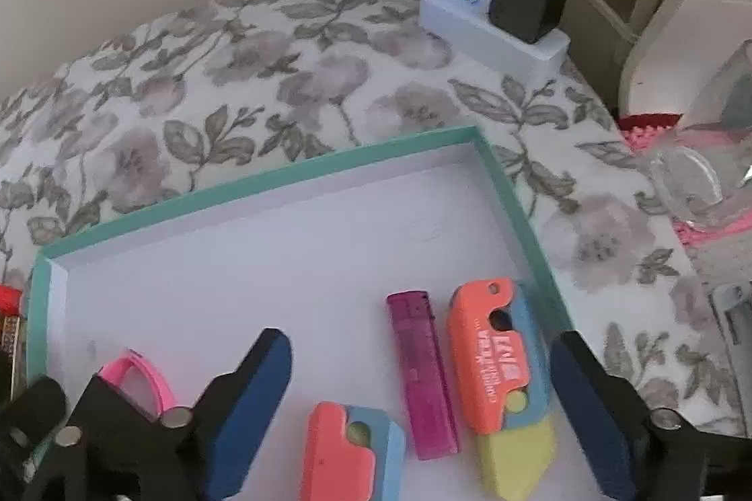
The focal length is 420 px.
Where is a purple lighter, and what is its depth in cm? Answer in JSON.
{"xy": [421, 381], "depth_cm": 17.9}
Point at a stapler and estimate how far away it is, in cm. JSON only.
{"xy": [746, 340], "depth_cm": 19.3}
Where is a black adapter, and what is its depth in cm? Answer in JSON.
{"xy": [518, 17], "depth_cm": 25.1}
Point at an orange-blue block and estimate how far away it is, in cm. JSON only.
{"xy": [349, 473], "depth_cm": 14.8}
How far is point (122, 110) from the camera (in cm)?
27.7
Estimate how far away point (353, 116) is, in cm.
26.8
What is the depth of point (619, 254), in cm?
22.1
